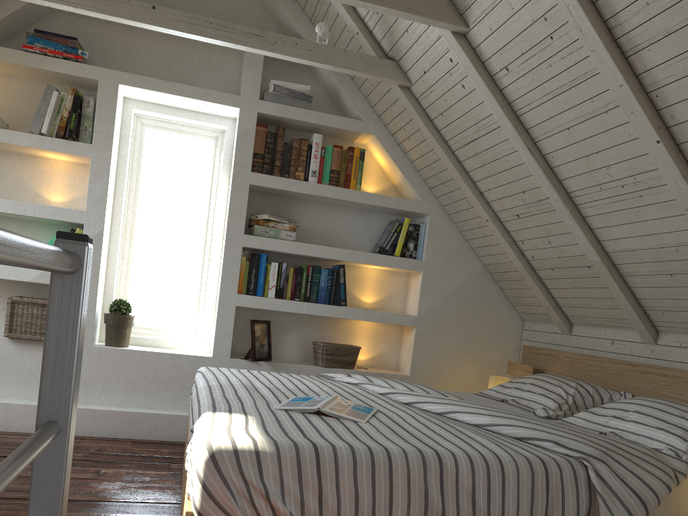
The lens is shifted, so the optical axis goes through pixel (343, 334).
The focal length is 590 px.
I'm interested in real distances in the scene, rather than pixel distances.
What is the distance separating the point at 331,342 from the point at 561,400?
1.41 meters

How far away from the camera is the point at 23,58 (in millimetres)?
2848

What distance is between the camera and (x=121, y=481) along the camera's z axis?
2.36m

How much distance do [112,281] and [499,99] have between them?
7.09ft

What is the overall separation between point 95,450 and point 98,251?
994mm

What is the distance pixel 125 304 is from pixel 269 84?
4.55ft

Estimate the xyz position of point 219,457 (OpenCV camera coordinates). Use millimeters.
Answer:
(-285, 280, 1349)

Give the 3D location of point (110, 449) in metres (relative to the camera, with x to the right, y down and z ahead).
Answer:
(-1.10, 0.54, 2.79)

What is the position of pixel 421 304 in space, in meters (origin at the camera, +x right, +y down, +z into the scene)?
(0.45, -0.18, 3.44)

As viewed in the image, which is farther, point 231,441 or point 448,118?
point 448,118

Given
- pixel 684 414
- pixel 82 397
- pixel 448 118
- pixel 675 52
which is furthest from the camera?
pixel 82 397

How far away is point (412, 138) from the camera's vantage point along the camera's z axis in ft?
10.3

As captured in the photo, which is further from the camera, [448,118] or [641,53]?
[448,118]

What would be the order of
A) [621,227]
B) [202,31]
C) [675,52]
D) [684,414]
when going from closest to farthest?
[675,52], [684,414], [621,227], [202,31]

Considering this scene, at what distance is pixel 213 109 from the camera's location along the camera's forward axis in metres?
3.19

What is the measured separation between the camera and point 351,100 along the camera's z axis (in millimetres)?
3253

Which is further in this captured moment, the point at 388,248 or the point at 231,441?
the point at 388,248

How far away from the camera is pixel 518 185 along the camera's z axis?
2.65 metres

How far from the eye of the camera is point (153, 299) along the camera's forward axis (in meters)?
3.42

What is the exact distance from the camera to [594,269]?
2616mm

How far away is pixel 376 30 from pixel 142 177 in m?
1.53

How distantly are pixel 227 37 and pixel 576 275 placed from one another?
74.9 inches

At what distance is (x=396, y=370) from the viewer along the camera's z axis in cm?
364
